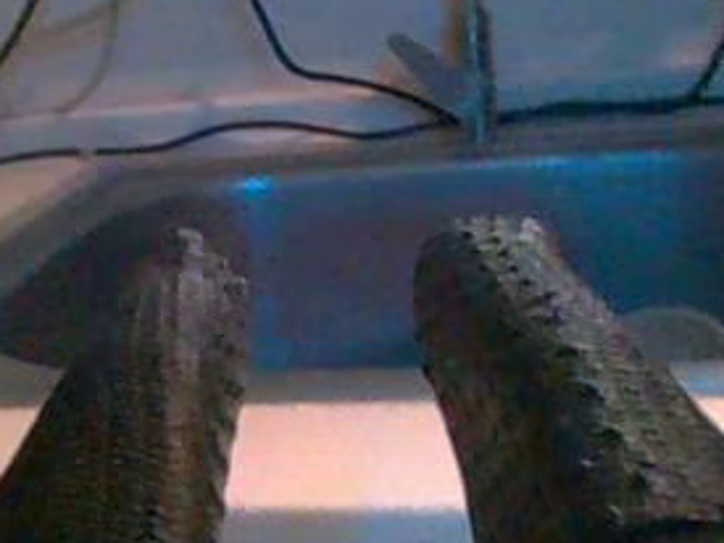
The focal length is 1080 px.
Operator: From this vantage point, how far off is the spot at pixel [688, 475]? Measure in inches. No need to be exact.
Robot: Roughly 3 in.
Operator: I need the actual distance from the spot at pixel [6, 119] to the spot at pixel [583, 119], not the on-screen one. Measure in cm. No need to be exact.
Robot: Roughly 42 cm.
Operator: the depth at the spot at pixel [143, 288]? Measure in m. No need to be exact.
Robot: Roughly 0.09 m.
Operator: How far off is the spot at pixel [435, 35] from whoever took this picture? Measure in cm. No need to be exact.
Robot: Roughly 73 cm.
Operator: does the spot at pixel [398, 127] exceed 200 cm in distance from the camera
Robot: No.
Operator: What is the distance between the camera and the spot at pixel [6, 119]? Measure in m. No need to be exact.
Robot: Roughly 0.79 m.
